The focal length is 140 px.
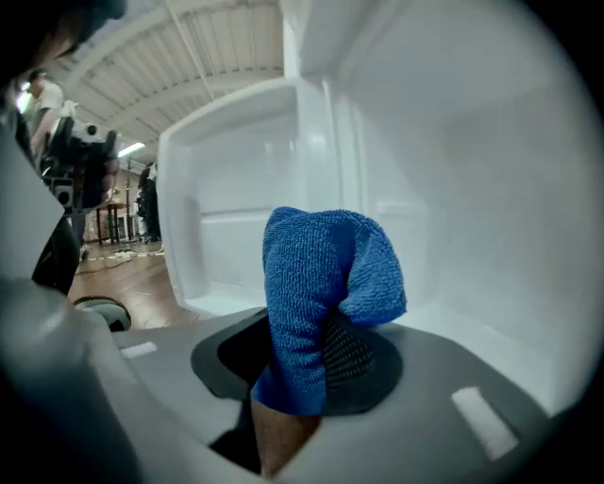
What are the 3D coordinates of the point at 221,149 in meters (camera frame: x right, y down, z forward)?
(-0.131, -0.147, 0.198)

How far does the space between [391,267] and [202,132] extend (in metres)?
0.319

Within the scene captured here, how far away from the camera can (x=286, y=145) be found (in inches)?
6.87

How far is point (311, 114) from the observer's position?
128 millimetres

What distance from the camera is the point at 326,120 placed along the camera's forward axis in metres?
0.127

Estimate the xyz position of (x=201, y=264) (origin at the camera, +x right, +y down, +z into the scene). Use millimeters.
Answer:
(-186, 48, 237)

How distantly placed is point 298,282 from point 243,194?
0.176 m

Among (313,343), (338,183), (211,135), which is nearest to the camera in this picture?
(313,343)

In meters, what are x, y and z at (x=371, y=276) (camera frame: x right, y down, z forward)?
(0.039, 0.021, 0.073)

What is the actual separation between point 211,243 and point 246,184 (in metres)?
0.118

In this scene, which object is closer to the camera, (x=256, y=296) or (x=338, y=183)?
(x=338, y=183)

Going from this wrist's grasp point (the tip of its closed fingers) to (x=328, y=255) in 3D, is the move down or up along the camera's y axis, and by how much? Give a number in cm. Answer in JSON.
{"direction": "up", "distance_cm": 4.4}

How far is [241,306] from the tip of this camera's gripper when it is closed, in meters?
0.163

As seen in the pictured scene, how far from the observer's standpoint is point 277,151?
18.0 cm

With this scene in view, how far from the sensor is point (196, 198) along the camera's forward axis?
0.712 feet

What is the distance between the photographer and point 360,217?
78 mm

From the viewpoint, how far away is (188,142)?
193 mm

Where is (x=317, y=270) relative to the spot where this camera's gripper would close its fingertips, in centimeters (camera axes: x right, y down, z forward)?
(1.6, -3.5, -2.9)

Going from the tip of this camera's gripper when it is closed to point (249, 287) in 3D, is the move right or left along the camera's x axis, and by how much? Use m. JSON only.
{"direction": "left", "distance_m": 0.077}

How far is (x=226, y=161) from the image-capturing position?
0.200 metres

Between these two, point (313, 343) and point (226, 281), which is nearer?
point (313, 343)

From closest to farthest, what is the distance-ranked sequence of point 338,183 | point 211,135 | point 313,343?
point 313,343 → point 338,183 → point 211,135

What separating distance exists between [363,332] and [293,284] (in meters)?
0.045

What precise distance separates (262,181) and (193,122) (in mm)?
172

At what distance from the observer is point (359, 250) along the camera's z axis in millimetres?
80

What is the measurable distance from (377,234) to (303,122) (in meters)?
0.144

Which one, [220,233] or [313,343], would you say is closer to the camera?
[313,343]
